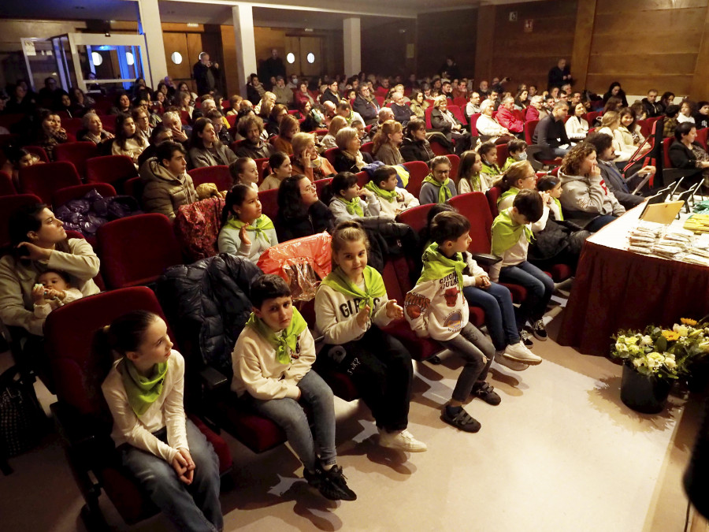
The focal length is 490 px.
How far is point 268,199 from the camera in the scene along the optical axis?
3.37 m

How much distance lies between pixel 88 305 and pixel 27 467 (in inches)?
39.6

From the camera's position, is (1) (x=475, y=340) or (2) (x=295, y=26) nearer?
(1) (x=475, y=340)

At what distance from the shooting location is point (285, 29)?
51.4 ft

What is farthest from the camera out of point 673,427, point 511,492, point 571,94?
point 571,94

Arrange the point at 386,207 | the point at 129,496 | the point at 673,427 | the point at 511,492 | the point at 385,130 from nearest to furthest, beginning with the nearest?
the point at 129,496
the point at 511,492
the point at 673,427
the point at 386,207
the point at 385,130

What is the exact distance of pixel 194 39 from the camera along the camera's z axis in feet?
45.8

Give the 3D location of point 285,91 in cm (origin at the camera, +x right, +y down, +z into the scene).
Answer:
(-156, -393, 1116)

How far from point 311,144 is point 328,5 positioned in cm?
973

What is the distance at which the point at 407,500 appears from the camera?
2.04 meters

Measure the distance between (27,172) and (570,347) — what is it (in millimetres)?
4341

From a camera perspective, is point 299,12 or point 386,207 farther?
point 299,12

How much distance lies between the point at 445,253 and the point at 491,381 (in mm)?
869

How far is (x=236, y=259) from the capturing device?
2.23 metres

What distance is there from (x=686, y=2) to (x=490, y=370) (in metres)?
11.1

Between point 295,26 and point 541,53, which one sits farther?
point 295,26

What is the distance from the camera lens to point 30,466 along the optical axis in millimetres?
2242

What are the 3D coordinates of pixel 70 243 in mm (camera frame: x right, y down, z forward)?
(-1392, -108, 2424)

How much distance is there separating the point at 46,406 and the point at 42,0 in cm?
1062

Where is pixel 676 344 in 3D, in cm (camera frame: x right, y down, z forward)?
(161, 39, 247)

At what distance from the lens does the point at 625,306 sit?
2.92m

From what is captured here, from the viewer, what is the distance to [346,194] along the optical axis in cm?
327

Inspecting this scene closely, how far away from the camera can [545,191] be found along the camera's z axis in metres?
3.51
